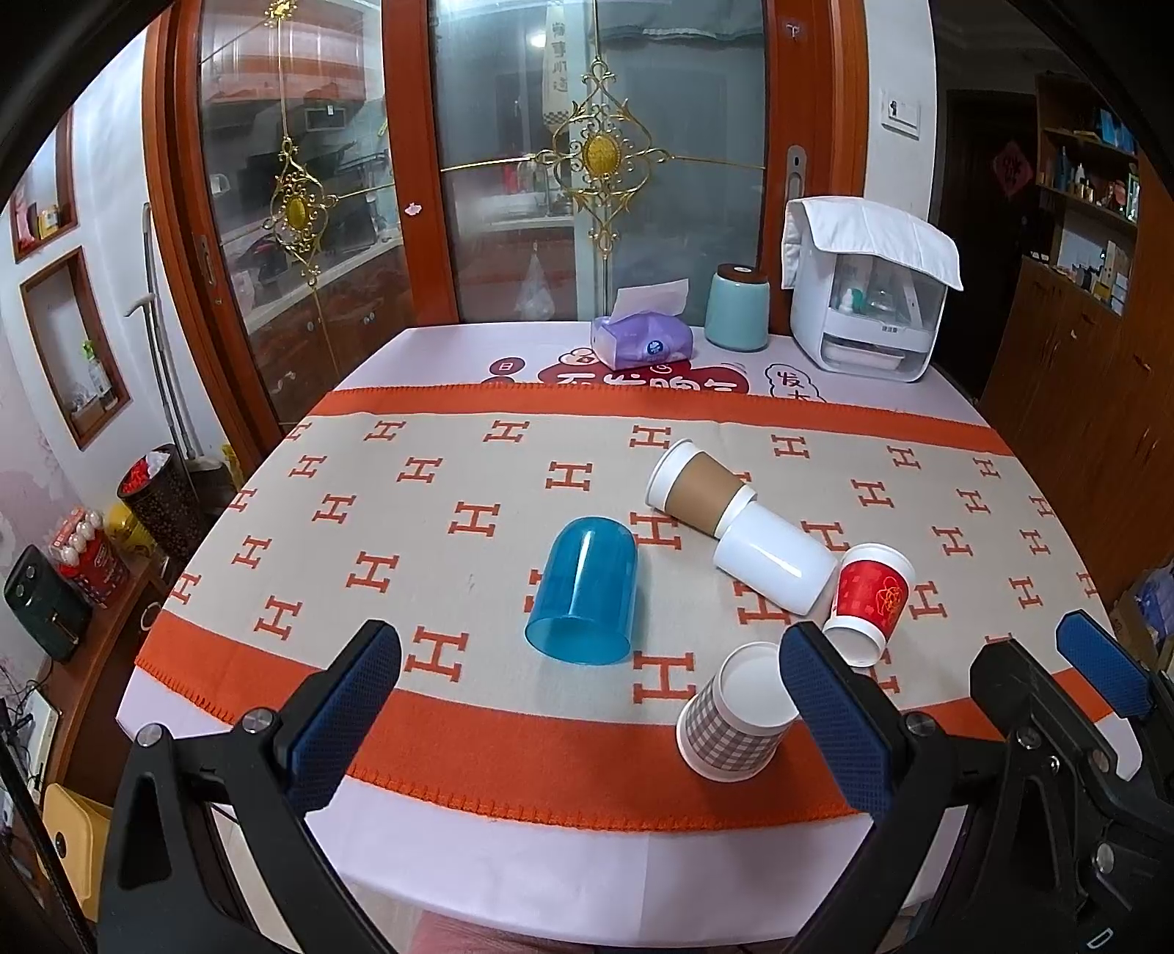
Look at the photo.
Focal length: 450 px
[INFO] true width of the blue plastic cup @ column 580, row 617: 7 centimeters
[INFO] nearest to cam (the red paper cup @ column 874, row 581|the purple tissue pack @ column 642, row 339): the red paper cup
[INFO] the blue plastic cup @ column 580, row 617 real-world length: 11 centimeters
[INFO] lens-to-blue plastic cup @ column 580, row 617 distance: 28 centimeters
